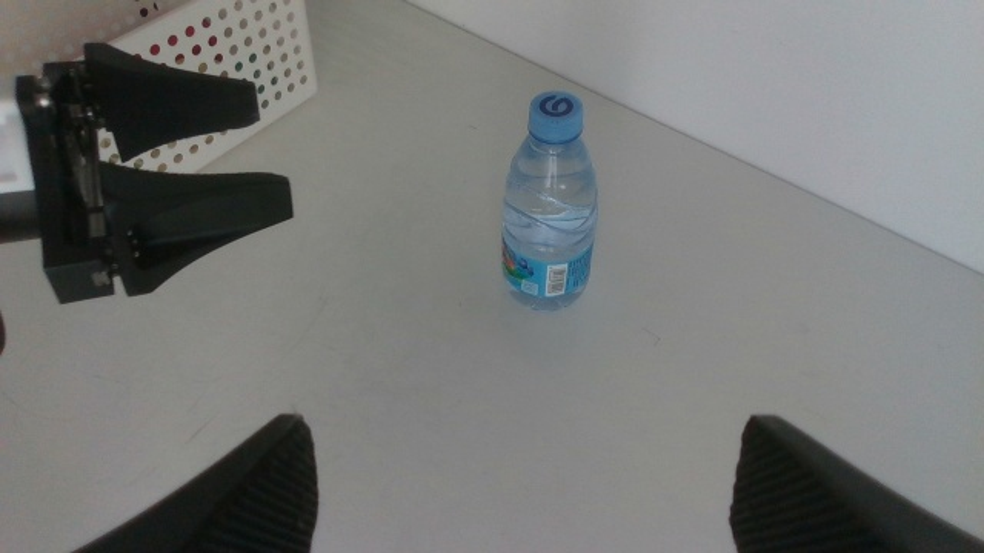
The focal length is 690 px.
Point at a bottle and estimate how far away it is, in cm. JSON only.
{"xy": [551, 189], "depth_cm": 43.2}
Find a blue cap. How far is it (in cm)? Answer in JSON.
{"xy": [555, 128], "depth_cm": 40.4}
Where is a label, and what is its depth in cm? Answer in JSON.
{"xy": [541, 278], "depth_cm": 47.9}
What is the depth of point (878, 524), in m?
0.080
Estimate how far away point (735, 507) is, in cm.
11.8
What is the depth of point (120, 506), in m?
0.429
